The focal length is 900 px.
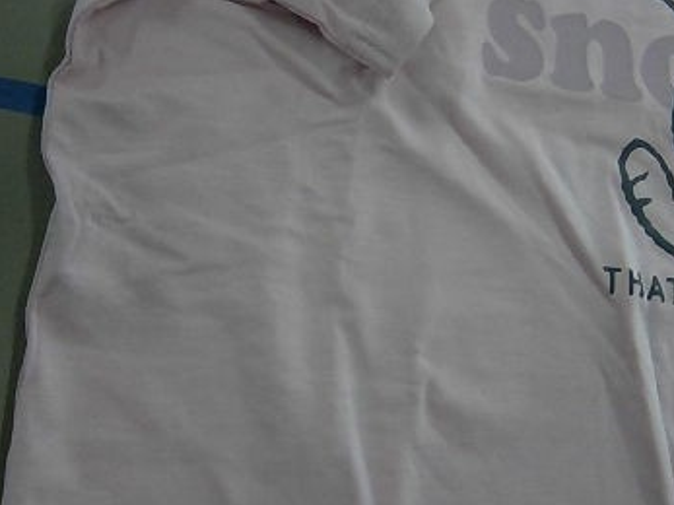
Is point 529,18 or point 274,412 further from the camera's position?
point 529,18

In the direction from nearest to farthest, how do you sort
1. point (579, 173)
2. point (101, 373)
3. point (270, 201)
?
point (101, 373) → point (270, 201) → point (579, 173)

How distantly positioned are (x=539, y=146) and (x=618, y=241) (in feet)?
0.152

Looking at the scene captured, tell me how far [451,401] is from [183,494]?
0.093 meters

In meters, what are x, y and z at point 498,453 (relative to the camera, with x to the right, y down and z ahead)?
(0.055, 0.068, 0.310)

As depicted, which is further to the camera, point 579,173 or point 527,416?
point 579,173

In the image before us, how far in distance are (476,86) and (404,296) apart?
0.273 feet

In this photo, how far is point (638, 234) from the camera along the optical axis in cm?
33.8

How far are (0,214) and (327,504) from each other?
13.6 cm

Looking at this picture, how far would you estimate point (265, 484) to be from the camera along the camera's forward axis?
0.941 feet

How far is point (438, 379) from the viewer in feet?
1.010

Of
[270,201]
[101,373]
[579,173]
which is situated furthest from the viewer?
[579,173]

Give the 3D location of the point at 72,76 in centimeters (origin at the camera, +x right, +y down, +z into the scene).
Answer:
(-8.4, -5.6, 28.8)

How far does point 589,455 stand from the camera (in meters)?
0.319

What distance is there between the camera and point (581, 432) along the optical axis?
1.047 feet

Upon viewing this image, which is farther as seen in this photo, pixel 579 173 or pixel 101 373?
pixel 579 173

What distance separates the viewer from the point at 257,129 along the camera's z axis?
0.302 m

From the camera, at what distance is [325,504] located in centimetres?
29.1

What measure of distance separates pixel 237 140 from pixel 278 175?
18 mm

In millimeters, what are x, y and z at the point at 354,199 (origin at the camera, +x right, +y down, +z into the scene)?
(6, -18, 308)

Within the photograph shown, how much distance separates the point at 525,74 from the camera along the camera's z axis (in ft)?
1.099

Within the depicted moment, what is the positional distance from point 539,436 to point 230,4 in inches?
7.19

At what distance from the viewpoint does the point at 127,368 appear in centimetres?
28.1
